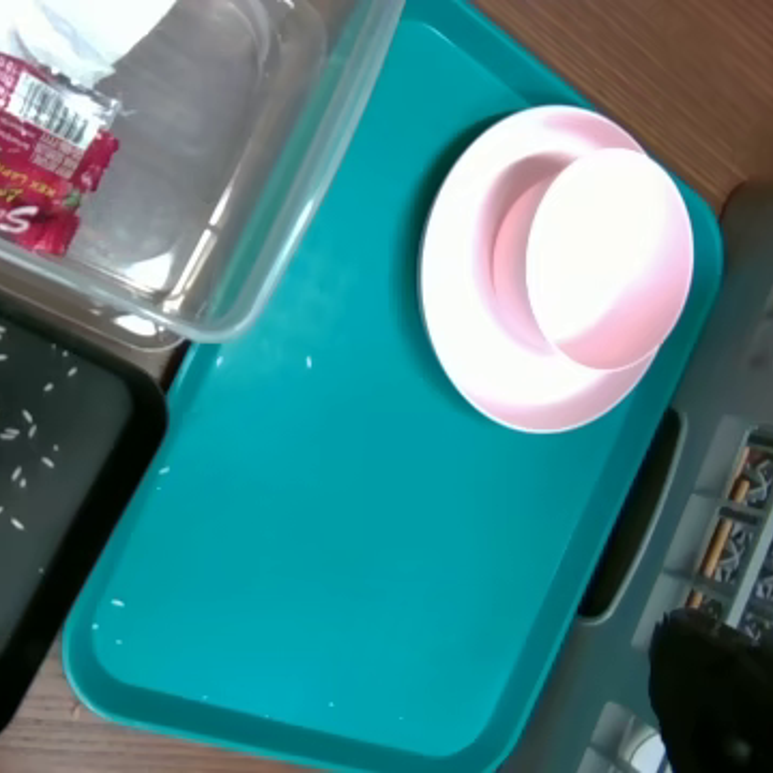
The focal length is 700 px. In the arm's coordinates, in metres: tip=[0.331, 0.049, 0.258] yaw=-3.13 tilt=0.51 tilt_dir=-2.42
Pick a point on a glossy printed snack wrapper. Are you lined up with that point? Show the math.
Glossy printed snack wrapper: pixel (3, 132)
Spot straight below the gripper: (107, 390)
Error right in the picture ~ -0.040 m
Error up in the picture ~ 0.109 m
Picture right, in the arm's axes = (cos(yaw), sin(yaw)) = (cos(-3.13), sin(-3.13)) = (-1.000, -0.012)
Picture up, in the arm's axes = (-sin(yaw), cos(yaw)) = (0.012, -1.000)
Move = error right * picture right + error up * picture up = -0.040 * (-1.000, -0.012) + 0.109 * (0.012, -1.000) = (0.041, -0.109) m
Goal = tip + move = (0.331, 0.049) + (0.041, -0.109) = (0.372, -0.060) m
Length of the move = sqrt(0.041**2 + (-0.109)**2) = 0.116 m
Lined up (within 0.02 m)? 0.116 >= 0.02, so no
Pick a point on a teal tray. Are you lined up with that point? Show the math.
Teal tray: pixel (323, 615)
Spot straight below the gripper: (107, 390)
Error right in the picture ~ 0.114 m
Error up in the picture ~ -0.135 m
Picture right, in the arm's axes = (cos(yaw), sin(yaw)) = (cos(-3.13), sin(-3.13)) = (-1.000, -0.012)
Picture up, in the arm's axes = (-sin(yaw), cos(yaw)) = (0.012, -1.000)
Move = error right * picture right + error up * picture up = 0.114 * (-1.000, -0.012) + (-0.135) * (0.012, -1.000) = (-0.116, 0.134) m
Goal = tip + move = (0.331, 0.049) + (-0.116, 0.134) = (0.215, 0.183) m
Length of the move = sqrt((-0.116)**2 + 0.134**2) = 0.177 m
Lined up (within 0.02 m)? 0.177 >= 0.02, so no
